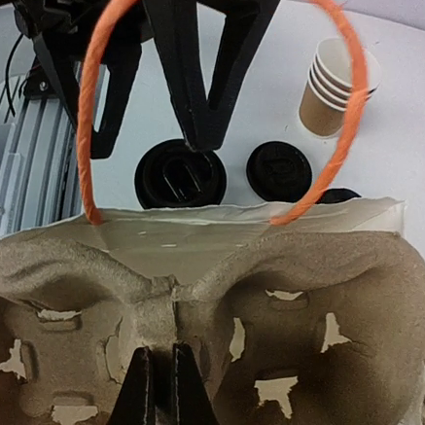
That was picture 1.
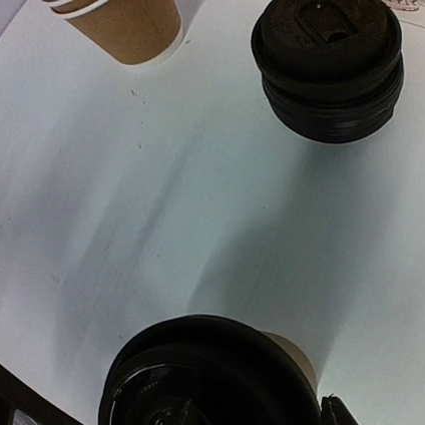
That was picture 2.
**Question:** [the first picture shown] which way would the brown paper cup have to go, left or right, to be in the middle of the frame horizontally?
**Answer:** Left

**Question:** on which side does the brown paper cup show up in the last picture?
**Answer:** Left

